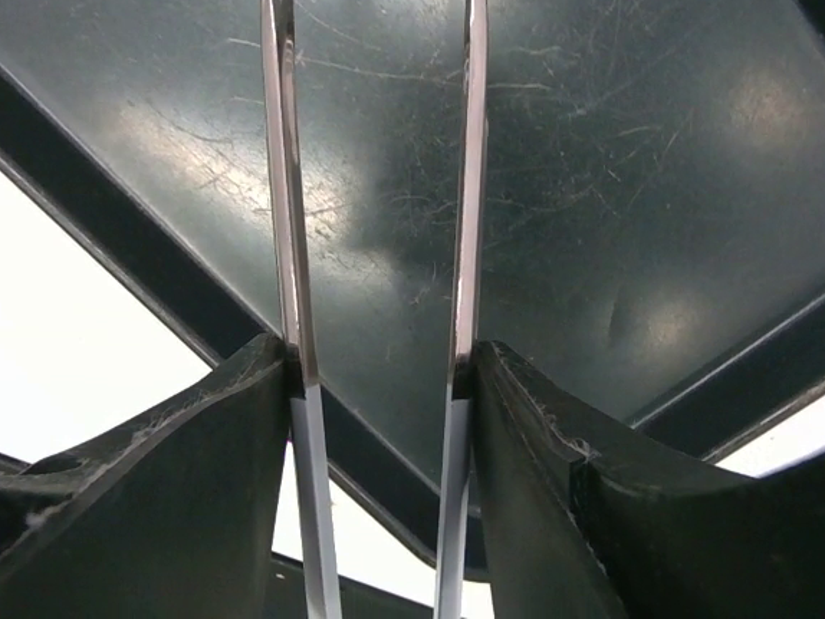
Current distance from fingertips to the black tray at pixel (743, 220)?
152 millimetres.
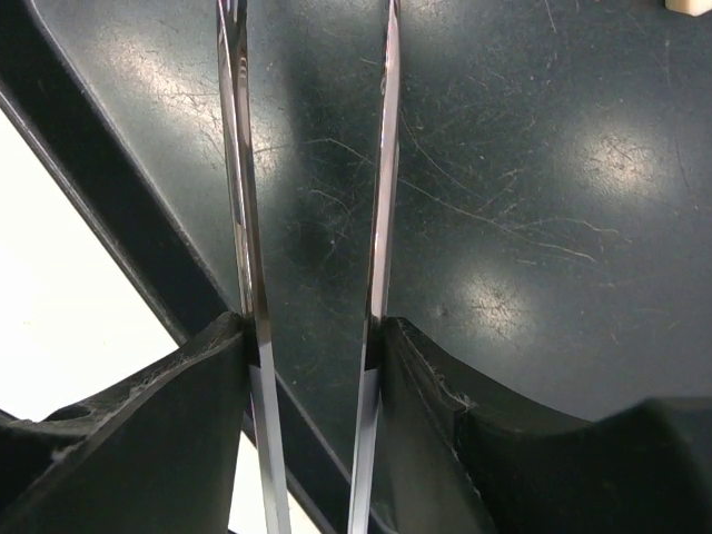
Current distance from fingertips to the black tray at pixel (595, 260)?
115 millimetres.
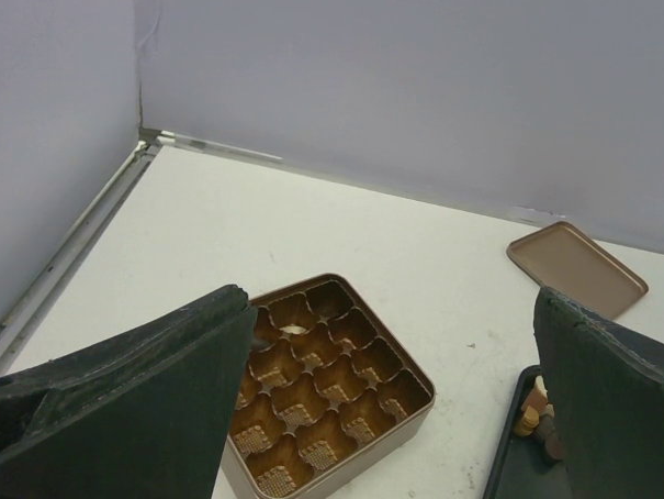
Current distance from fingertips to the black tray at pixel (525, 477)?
407 millimetres.
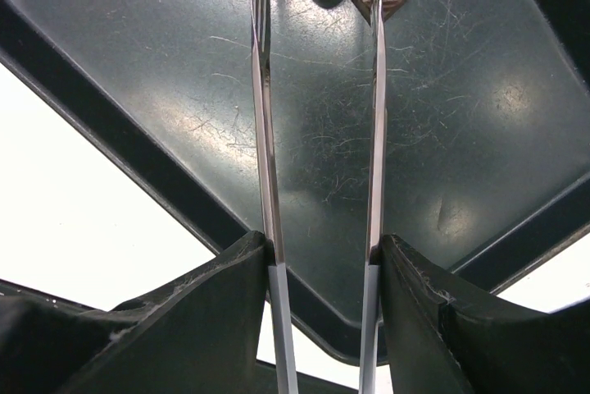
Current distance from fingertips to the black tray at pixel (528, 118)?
150 millimetres.
